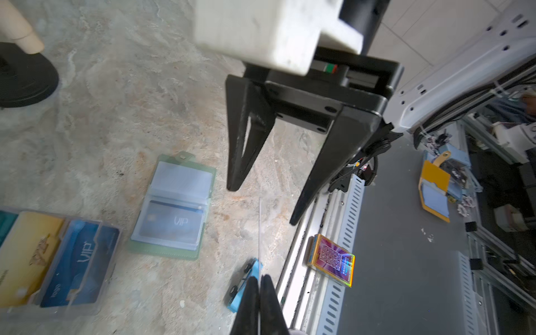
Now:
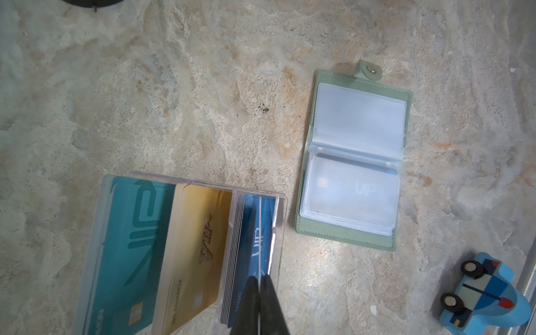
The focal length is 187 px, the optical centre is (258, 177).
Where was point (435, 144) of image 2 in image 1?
[232, 196]
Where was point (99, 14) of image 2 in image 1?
[4, 111]
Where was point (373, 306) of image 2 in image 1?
[182, 300]
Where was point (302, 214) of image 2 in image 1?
[134, 238]
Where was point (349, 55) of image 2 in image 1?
[183, 147]
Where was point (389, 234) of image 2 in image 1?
[195, 249]
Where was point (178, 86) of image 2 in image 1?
[56, 157]
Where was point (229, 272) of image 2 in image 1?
[53, 267]
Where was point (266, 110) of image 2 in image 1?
[122, 174]
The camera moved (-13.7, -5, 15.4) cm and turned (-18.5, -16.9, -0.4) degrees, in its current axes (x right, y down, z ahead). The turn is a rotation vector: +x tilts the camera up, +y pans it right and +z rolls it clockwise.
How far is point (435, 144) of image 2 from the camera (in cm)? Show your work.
Match in image 1: (232, 196)
Lens distortion: small
With the camera's turn undone = (232, 196) rotated by (18.5, 16.9, 0.4) degrees = (288, 134)
Shift in x = 288 - 435 = -147 px
Pixels from centre = 288 - 258 = 30 px
Depth = (focal length * move right - pixels from centre * move ahead) / shift = (187 * (-13.7) - 30 * 15.4) / (-147) = (-2561.9 - 462) / (-147) = -3023.9 / (-147) = 20.6 cm
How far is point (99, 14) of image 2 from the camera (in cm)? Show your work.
Match in image 1: (4, 111)
Lens distortion: small, but non-square pixels can throw off triangulation
Estimated depth ~ 18.7 cm
